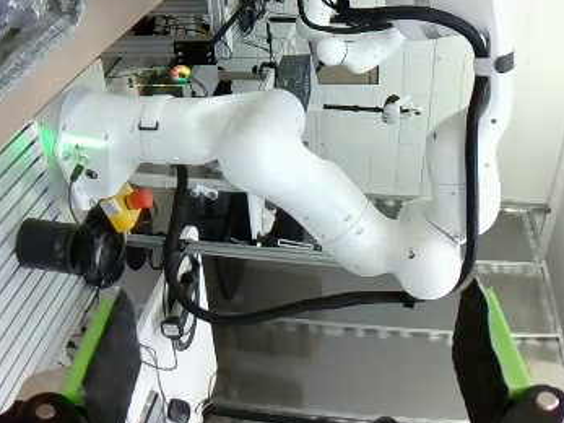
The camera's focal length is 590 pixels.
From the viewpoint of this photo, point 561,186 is 145.4 in away.
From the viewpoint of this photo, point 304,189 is 34.2 in away.
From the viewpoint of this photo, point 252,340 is 129.9 in away.
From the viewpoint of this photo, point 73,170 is 36.4 in away.
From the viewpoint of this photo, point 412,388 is 119.6 in away.
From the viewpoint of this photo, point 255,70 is 105.8 in away.
